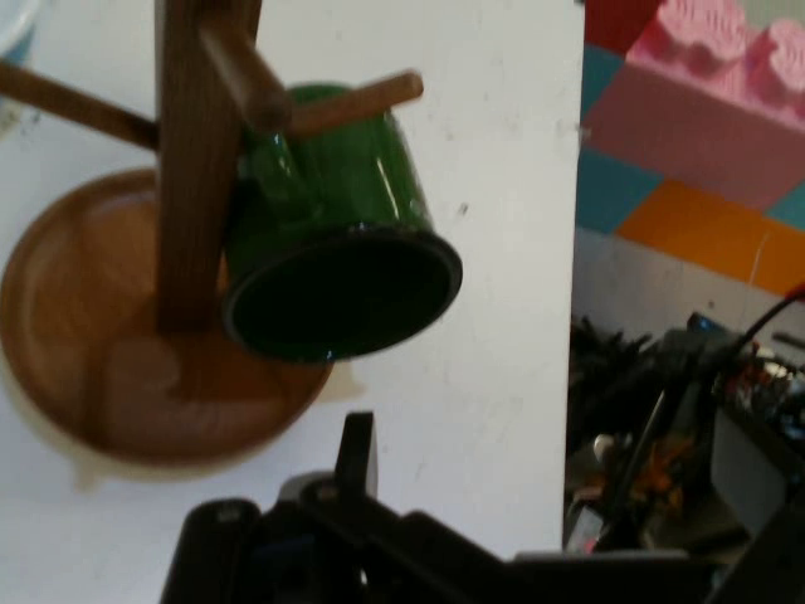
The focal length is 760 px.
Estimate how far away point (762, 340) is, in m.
1.288
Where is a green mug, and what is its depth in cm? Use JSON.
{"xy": [342, 271], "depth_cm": 32.5}
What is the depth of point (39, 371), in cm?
32.6
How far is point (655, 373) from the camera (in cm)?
78.5
